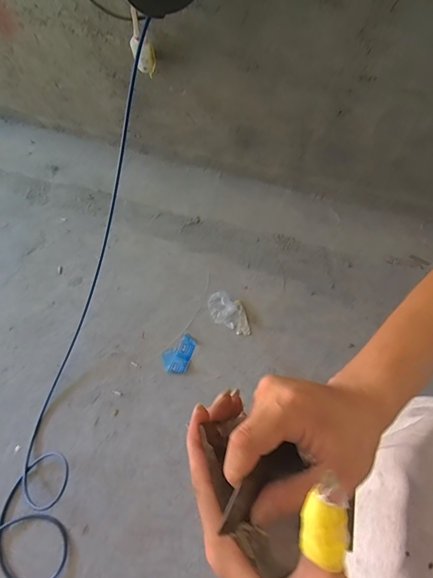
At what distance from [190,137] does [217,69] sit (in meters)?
0.360

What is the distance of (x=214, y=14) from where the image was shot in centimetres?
107.0

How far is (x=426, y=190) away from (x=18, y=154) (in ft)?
6.585

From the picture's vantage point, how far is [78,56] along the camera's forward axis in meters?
1.352

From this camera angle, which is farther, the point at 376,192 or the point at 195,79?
the point at 376,192

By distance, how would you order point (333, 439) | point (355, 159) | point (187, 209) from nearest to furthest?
point (333, 439)
point (355, 159)
point (187, 209)

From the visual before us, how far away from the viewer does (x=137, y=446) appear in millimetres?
1325

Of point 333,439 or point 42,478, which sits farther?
point 42,478

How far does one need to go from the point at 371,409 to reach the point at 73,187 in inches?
69.72

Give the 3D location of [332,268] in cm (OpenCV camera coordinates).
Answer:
(53.6, -9.3, 156.4)

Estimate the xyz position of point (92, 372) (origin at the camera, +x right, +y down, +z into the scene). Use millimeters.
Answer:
(-502, 340, 1372)

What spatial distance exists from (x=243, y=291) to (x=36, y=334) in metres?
0.913

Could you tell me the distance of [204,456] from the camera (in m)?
0.224

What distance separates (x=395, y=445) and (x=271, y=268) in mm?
1255

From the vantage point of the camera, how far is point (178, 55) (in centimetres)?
122.4

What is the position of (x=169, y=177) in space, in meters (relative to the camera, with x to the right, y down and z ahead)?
(-0.236, -0.563, 1.704)

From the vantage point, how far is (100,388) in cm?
134.4

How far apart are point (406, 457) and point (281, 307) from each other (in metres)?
1.175

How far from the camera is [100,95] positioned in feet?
4.916

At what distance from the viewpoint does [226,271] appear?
1.552 m

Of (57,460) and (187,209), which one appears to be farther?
(187,209)

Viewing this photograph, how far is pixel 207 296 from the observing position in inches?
59.14

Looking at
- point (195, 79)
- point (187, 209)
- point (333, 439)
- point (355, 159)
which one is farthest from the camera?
point (187, 209)
